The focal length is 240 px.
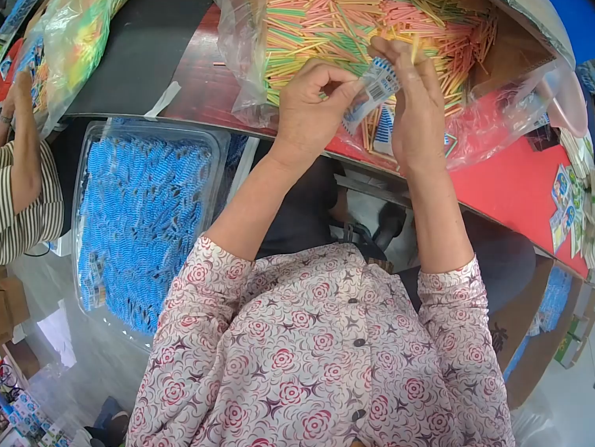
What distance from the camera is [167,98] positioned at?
31.9 cm

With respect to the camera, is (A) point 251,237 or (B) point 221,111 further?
(B) point 221,111

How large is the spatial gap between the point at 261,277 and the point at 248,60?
1.112ft

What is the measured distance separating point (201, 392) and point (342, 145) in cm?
33.4

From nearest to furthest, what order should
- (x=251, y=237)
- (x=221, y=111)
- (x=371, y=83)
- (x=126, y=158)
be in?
(x=371, y=83)
(x=251, y=237)
(x=221, y=111)
(x=126, y=158)

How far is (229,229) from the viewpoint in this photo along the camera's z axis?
0.258m

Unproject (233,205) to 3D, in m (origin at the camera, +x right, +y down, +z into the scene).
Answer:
(-0.072, -0.020, 0.264)

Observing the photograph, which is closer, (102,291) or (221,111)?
(221,111)

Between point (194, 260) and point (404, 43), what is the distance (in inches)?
13.06

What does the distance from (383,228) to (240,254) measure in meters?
0.794

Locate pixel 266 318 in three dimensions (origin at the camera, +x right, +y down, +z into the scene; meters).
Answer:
(-0.035, 0.108, 0.259)

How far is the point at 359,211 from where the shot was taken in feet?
3.233

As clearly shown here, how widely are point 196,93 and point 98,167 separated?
26.3cm

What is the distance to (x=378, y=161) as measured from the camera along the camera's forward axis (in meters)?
0.328

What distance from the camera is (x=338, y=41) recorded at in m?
0.271

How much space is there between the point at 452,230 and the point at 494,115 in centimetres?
24.1

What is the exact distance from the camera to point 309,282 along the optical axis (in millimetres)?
325

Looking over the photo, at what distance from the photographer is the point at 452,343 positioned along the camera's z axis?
0.213 metres

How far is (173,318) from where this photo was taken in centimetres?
23.1

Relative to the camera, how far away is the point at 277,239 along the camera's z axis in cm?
43.8

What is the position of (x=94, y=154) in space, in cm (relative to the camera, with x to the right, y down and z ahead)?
(-41.4, -14.5, 35.2)

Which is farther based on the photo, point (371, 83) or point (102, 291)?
point (102, 291)

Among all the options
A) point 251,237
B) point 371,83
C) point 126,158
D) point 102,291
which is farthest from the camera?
point 102,291
